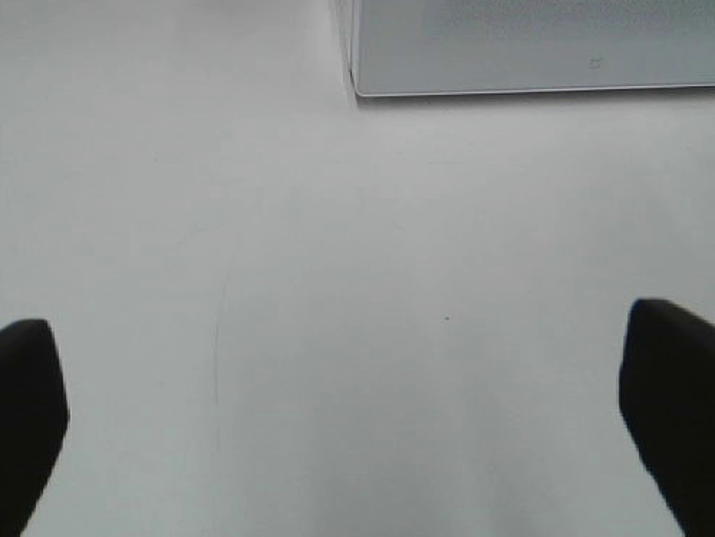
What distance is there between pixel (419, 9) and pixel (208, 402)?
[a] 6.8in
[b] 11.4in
b
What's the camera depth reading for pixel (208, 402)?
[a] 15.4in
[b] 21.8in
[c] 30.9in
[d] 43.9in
a
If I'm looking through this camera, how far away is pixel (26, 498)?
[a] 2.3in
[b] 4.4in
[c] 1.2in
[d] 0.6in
b
